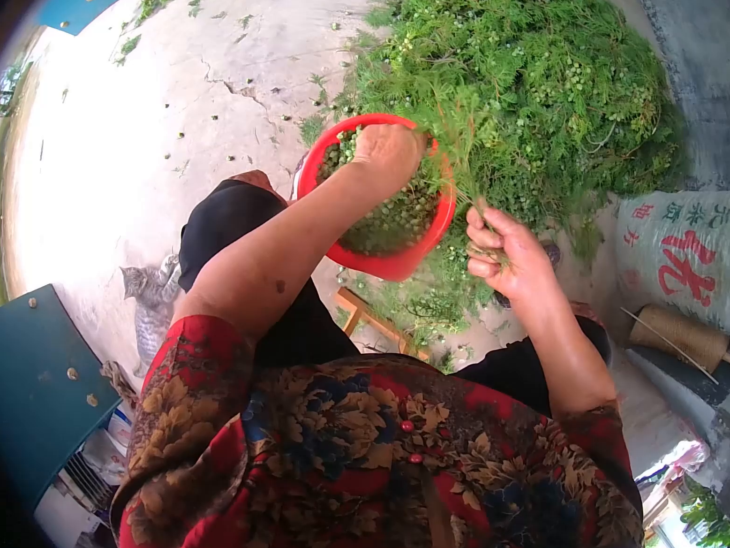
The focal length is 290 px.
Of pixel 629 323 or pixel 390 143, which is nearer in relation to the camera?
pixel 390 143

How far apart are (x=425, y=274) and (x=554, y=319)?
49.9 cm

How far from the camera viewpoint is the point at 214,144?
70.6 cm

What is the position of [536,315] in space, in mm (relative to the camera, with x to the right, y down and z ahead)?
(190, 48, 279)

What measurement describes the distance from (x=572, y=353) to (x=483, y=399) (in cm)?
13.2

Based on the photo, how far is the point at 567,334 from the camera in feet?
0.860

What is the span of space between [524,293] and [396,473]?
22.4cm

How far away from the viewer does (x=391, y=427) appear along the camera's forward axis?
215 millimetres

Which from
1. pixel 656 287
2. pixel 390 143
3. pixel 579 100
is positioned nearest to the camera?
pixel 390 143

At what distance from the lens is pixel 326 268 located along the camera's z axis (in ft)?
2.503

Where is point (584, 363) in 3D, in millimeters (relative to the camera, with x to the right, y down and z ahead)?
(252, 109, 254)

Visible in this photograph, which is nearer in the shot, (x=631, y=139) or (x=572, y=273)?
(x=631, y=139)

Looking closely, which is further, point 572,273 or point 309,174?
point 572,273

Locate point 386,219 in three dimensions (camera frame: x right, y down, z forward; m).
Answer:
(0.038, -0.098, 0.516)

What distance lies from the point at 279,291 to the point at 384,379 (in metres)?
0.125

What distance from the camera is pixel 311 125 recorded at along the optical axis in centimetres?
68.2

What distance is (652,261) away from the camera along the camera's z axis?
508mm

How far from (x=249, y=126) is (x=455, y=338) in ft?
2.815

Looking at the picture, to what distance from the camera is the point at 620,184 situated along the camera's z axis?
2.030 feet

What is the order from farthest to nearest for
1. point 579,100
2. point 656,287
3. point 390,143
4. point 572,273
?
point 572,273
point 656,287
point 579,100
point 390,143

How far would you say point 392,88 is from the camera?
23.96 inches

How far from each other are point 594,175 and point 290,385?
0.996m

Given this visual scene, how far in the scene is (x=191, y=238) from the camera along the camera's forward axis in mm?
275
